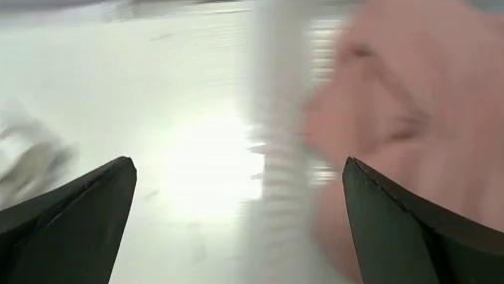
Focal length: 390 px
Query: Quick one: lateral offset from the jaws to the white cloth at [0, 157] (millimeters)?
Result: About 252 millimeters to the left, I think.
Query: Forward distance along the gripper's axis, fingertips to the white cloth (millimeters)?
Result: About 135 millimeters, forward only.
